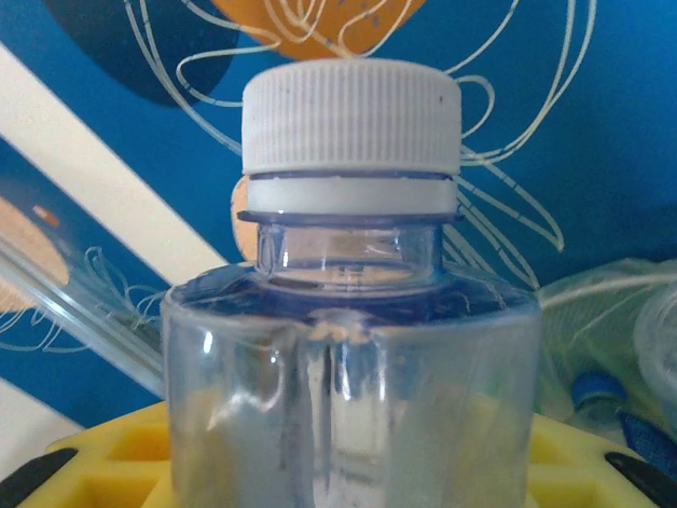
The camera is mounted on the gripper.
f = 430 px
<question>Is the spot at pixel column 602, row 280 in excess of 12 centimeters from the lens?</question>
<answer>Yes.</answer>
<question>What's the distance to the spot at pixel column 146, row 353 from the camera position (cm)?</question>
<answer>69 centimeters.</answer>
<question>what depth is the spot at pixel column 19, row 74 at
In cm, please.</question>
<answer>33 centimeters.</answer>
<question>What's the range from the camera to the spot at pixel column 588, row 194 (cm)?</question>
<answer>22 centimeters.</answer>
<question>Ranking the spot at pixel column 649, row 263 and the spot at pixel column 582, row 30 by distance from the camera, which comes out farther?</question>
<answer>The spot at pixel column 649, row 263.</answer>
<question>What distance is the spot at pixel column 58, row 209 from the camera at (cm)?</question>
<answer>47 centimeters.</answer>
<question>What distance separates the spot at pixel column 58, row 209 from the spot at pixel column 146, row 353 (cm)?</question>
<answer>31 centimeters.</answer>
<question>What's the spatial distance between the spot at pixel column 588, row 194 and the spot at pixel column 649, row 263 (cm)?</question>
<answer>5 centimeters.</answer>
